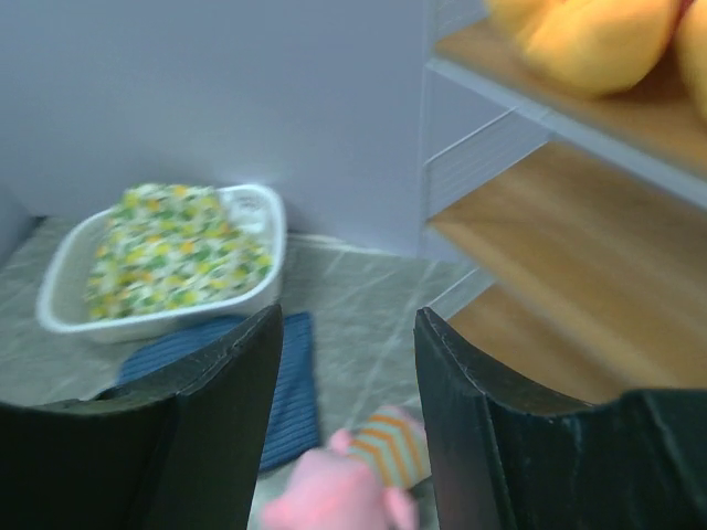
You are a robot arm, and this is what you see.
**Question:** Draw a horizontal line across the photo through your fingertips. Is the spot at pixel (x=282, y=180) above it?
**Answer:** yes

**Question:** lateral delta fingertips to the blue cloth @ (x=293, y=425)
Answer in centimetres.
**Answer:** left 8.0

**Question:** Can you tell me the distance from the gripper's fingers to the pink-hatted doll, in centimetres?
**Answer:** 34.6

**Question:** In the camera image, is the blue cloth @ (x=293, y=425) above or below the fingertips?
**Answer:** below

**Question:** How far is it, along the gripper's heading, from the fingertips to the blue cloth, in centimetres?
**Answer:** 10.5

